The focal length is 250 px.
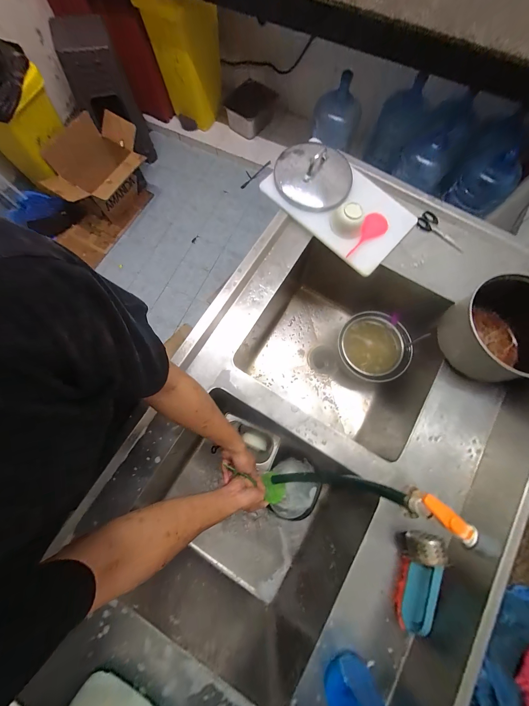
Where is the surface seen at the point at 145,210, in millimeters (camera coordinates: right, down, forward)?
(-832, -995, 1771)

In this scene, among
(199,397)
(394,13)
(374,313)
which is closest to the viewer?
(199,397)

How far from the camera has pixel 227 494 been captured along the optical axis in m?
0.552

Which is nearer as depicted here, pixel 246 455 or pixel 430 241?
pixel 246 455

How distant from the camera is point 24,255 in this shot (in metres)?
0.157

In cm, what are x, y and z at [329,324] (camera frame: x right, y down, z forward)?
(25.6, -11.4, 100.2)

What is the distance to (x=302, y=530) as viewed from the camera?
80.5cm

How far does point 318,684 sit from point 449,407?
2.068ft

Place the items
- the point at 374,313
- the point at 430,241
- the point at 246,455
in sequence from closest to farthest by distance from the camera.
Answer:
1. the point at 246,455
2. the point at 430,241
3. the point at 374,313

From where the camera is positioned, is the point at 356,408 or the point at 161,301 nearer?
the point at 356,408

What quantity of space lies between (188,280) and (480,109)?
1.876 meters

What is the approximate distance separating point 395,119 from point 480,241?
4.715 feet

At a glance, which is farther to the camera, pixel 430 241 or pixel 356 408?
pixel 356 408

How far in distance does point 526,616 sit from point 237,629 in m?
0.613

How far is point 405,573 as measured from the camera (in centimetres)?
52.2

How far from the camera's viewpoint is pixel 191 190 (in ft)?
6.067

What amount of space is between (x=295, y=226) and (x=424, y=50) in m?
1.048

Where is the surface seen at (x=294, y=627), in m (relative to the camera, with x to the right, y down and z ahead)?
(0.074, 0.683, 0.633)

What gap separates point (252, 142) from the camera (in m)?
1.878

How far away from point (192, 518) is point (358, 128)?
7.274ft

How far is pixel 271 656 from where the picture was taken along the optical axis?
23.39 inches

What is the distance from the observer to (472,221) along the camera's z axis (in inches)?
28.38

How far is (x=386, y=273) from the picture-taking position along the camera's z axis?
87.9 centimetres
